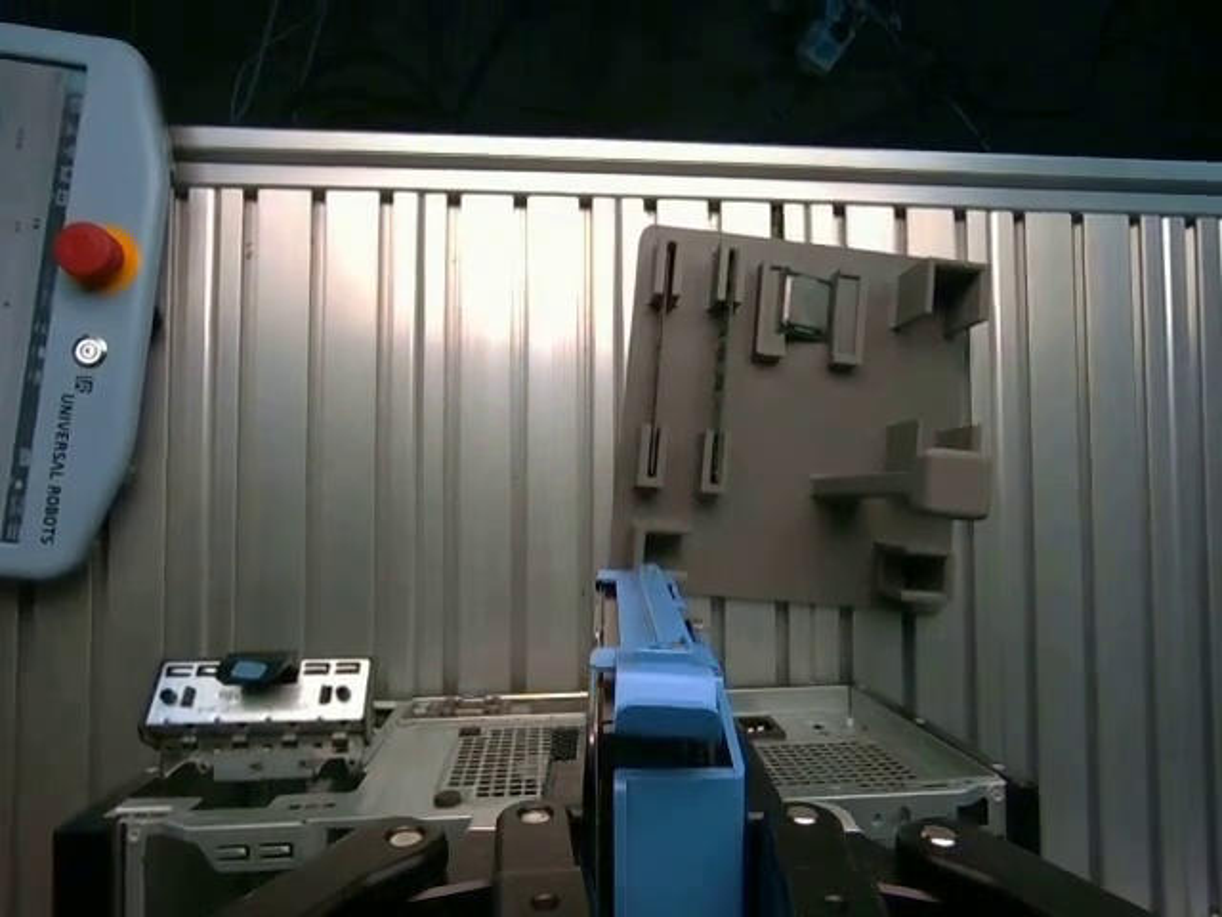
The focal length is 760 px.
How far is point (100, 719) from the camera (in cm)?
42.7
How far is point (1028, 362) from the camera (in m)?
0.480
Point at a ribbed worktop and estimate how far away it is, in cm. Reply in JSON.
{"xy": [438, 381], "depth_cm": 45.0}
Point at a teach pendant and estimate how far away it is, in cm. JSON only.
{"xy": [60, 308], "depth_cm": 40.0}
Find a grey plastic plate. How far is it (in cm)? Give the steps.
Pixel: (802, 438)
Opposite edges: (622, 405), (984, 447)
Apparent size = √((984 − 622)² + (447 − 405)²) = 364 px
True size ≈ 20.8 cm
Depth = focal length × true size / apparent size = 760 × 20.8 / 364 = 43.4 cm
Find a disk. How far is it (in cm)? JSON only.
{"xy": [659, 698], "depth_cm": 12.3}
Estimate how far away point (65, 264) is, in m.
0.382
